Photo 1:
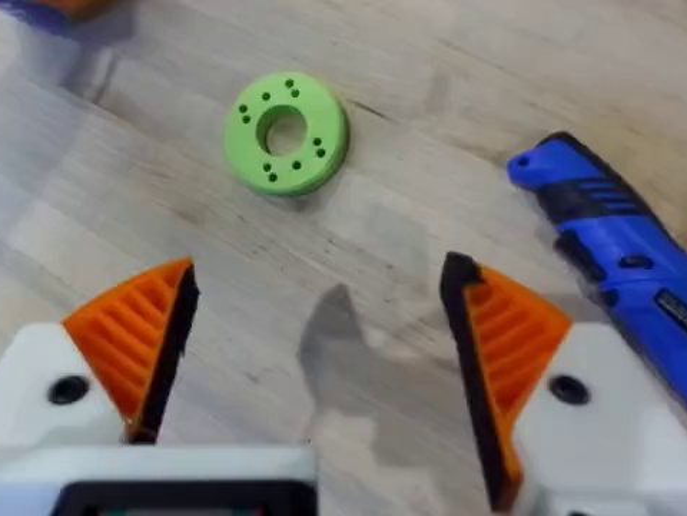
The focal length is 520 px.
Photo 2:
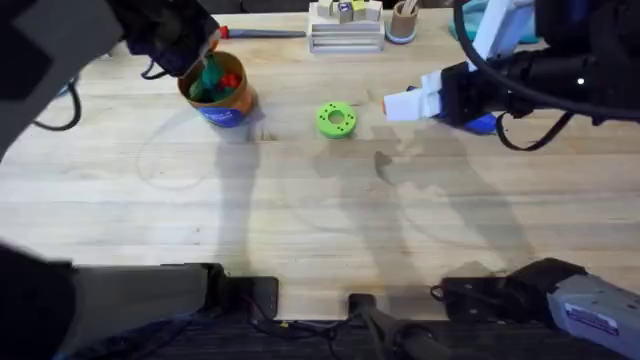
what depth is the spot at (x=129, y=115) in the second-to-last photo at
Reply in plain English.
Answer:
Close to 413 millimetres.
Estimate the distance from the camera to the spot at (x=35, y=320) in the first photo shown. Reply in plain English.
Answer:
Its depth is about 411 millimetres.
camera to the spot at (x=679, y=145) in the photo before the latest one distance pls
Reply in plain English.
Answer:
Depth: 341 millimetres.
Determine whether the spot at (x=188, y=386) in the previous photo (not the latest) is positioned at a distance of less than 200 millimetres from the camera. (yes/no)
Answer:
No
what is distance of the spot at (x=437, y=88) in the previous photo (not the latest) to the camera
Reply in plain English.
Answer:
Depth: 371 millimetres.
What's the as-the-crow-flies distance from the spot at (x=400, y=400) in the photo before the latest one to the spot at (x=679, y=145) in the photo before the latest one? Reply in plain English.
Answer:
~239 millimetres
